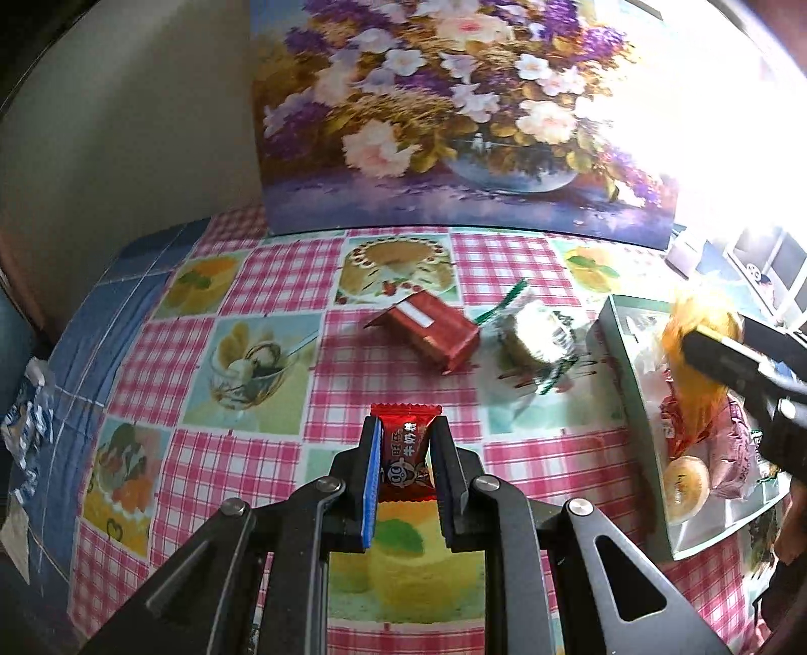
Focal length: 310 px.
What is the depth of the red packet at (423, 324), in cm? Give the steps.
True span ≈ 7.3 cm
Endpoints: (392, 305), (472, 355)
Apparent span = √((472 - 392)² + (355 - 305)²) = 94 px
Distance = focal length · true span / apparent span = 310 · 7.3 / 94 = 24.1 cm
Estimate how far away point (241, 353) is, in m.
0.256
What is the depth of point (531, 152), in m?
0.295
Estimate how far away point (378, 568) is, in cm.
15.1
